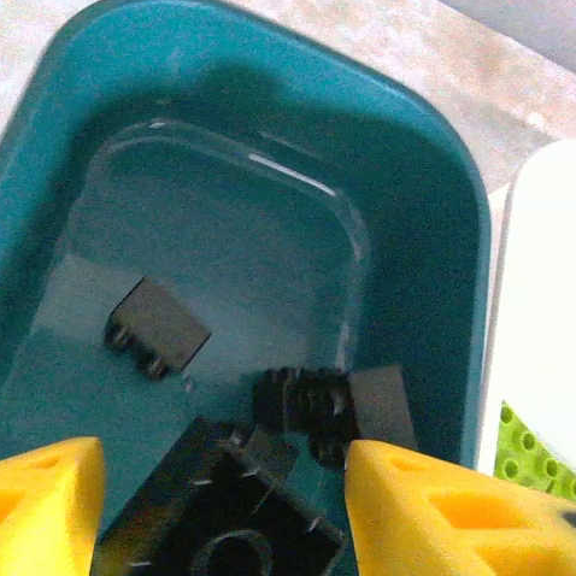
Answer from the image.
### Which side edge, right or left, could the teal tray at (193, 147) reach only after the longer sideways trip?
right

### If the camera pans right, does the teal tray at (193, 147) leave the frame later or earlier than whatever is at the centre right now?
earlier

